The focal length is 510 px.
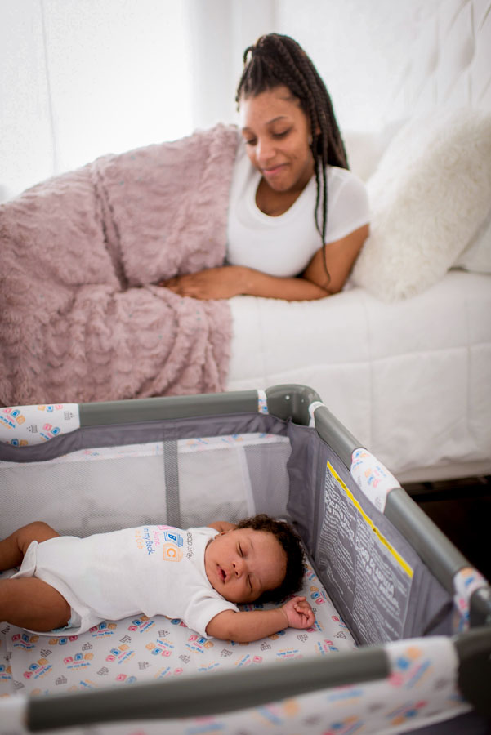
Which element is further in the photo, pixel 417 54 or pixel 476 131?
pixel 417 54

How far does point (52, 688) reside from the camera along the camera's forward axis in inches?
26.6

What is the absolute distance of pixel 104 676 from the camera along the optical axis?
0.70 metres

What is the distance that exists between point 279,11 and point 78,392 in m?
1.81

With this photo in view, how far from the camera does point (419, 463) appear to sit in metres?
1.20

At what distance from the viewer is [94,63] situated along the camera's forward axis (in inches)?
62.3

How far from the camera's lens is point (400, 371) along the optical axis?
3.79ft

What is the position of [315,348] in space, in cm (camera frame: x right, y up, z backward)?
(15, 4, -112)

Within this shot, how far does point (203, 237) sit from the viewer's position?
121 centimetres

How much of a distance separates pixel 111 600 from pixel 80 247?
0.72m

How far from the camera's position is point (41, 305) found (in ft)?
3.32

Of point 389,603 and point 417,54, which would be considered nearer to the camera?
point 389,603

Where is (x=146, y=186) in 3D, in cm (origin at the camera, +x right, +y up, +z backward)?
(-24, 43, -123)

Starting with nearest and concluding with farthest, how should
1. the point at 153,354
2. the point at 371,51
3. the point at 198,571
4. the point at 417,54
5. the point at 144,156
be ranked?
the point at 198,571
the point at 153,354
the point at 144,156
the point at 417,54
the point at 371,51

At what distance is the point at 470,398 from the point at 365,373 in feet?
0.90

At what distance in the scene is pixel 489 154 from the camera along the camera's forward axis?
1.13m

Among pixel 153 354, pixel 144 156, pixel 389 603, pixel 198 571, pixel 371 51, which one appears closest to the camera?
pixel 389 603

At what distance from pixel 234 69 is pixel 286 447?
1682 millimetres

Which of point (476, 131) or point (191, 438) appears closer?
point (191, 438)

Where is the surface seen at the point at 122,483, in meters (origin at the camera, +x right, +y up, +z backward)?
(-0.22, -0.21, -0.91)

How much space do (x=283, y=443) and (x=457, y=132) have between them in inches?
31.9

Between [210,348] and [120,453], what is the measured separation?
29 centimetres

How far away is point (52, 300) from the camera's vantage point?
1029 mm
